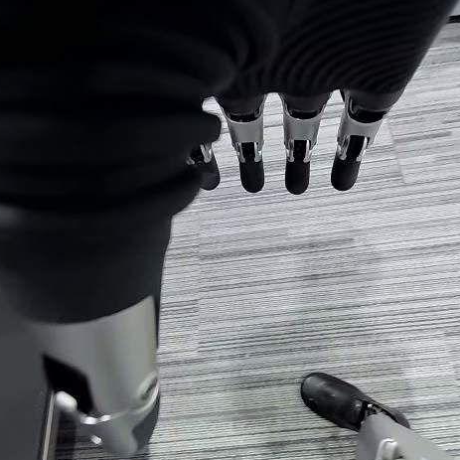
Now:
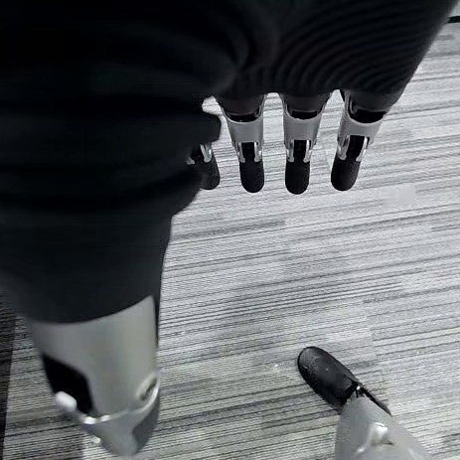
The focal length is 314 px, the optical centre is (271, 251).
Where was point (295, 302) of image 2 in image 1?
[367, 330]
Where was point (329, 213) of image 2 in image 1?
[404, 230]
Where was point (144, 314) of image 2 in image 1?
on the gripper
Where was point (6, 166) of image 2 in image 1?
on the gripper
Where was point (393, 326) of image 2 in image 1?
out of view
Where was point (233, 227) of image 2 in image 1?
[299, 243]
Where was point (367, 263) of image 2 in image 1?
[449, 290]
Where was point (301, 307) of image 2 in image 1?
[373, 335]
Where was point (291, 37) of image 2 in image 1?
on the gripper
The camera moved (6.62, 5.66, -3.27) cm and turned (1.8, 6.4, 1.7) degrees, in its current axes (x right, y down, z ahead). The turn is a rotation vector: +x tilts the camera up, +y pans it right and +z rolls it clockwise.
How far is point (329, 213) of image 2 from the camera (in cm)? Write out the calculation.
Same point in image 1: (404, 230)
Lens distortion: small
With the camera's turn undone = (404, 230) rotated by (-1.8, -6.4, -1.7) degrees = (364, 237)
Parallax in x = 364 − 329 = 35 px
Pixels from centre = 364 − 271 = 93 px
Depth = (focal length × move right − pixels from centre × move ahead) / parallax = (314 × 6.62 − 93 × (-3.27)) / 35 = (2078.68 − (-304.11)) / 35 = 2382.79 / 35 = 68.1 cm
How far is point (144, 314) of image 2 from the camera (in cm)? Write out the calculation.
Same point in image 1: it moves with the camera, so can't triangulate
Estimated depth ≈ 6.9 cm
